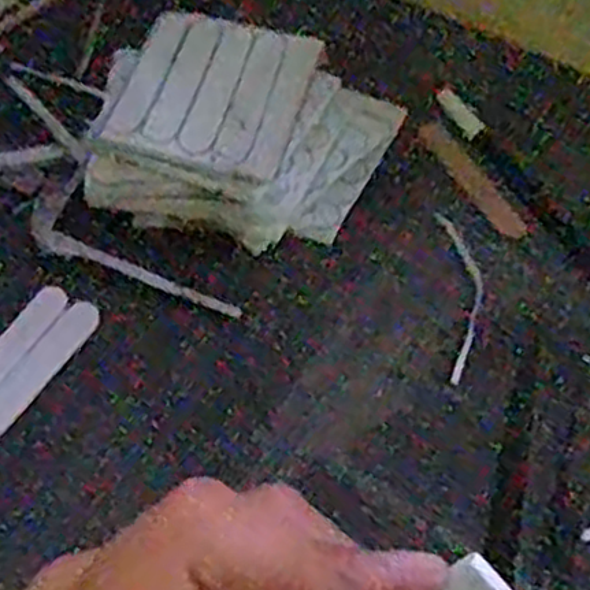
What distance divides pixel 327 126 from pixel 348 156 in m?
0.023

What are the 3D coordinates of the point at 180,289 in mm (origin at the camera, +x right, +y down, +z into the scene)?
(-56, -3, 442)

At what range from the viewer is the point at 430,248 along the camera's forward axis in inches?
18.29

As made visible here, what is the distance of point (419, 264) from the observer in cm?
46.0

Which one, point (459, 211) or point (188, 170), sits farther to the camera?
point (459, 211)

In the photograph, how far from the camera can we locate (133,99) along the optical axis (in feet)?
1.466

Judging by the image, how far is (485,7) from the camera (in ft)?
1.673

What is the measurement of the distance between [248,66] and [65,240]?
0.129 meters

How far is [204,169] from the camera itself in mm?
431

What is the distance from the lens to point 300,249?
452 millimetres

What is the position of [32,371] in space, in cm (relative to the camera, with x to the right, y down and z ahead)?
(-12.3, 3.6, 42.6)

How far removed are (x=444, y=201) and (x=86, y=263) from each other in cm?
18.5

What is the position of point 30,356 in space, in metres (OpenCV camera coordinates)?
(-0.125, 0.029, 0.428)

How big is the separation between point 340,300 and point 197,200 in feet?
0.275

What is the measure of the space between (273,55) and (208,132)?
0.063 meters

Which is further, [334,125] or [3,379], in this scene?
[334,125]

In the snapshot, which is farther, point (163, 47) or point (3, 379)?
point (163, 47)

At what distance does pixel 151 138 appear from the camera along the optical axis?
1.425 feet

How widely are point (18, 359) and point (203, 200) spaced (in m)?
0.115

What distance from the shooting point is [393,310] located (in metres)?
0.446

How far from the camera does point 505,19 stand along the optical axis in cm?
50.9
